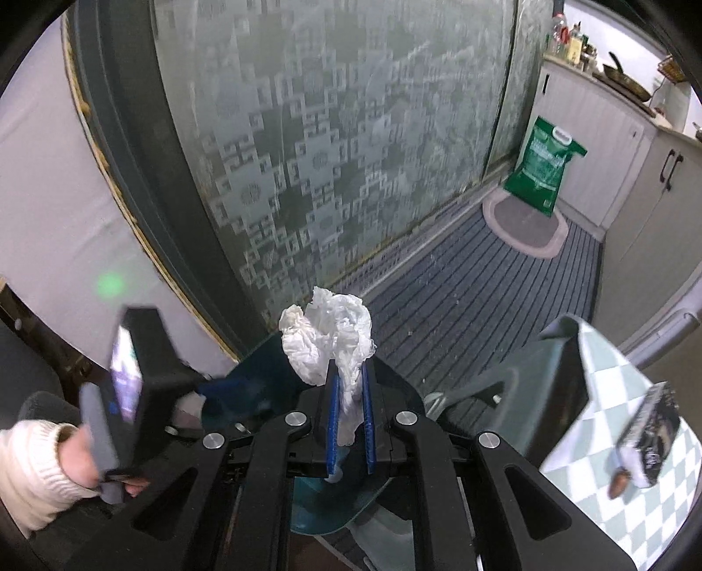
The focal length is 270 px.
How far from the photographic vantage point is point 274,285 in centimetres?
43.8

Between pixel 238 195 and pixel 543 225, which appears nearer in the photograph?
pixel 238 195

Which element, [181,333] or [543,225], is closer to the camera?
[181,333]

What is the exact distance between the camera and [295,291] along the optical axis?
490 mm

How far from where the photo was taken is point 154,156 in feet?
0.554

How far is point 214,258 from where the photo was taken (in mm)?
303

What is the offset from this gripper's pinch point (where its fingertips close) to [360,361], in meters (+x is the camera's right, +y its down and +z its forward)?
(0.003, -0.008, -0.014)

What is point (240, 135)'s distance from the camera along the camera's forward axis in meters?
0.234

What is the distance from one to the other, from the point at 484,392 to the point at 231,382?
0.289m

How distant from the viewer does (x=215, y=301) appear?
0.334 metres

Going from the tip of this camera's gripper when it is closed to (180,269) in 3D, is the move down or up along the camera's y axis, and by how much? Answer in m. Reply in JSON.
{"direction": "up", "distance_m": 0.066}

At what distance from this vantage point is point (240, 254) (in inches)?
13.57

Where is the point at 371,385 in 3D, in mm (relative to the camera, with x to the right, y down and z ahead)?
(7, 33, 96)

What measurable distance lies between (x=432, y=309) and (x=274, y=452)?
2.218 ft

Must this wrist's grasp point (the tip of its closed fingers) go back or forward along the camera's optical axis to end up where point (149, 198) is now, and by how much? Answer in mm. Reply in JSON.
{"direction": "forward", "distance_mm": 56}

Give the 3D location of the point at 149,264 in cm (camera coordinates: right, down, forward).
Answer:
(-19.6, -3.1, 20.6)

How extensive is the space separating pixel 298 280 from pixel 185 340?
0.233 m

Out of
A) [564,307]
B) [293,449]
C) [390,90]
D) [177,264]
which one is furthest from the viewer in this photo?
[564,307]

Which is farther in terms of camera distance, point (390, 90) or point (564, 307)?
point (564, 307)

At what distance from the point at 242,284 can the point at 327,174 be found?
0.681ft

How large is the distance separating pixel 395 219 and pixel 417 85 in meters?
0.313

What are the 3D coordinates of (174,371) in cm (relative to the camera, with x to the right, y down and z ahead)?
(-9.9, 4.2, 12.2)

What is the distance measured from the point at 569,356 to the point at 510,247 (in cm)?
84.5

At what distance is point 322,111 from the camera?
283 mm

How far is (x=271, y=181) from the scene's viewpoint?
12.08 inches

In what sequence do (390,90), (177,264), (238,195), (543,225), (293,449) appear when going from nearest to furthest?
(293,449) → (177,264) → (238,195) → (390,90) → (543,225)

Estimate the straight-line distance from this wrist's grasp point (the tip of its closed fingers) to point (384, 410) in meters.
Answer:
0.046
